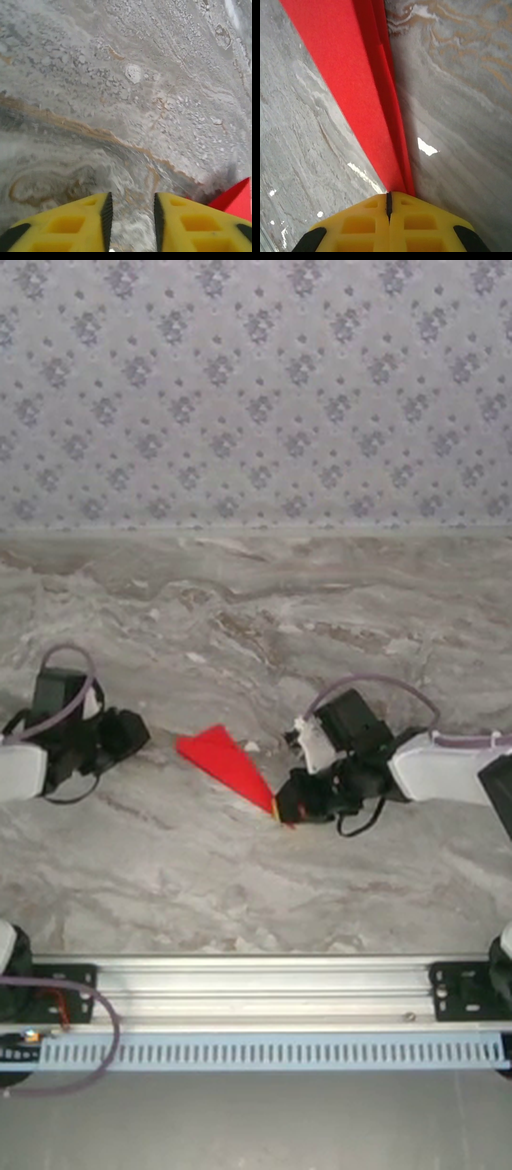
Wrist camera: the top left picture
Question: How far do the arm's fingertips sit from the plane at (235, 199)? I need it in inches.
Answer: 3.5 inches

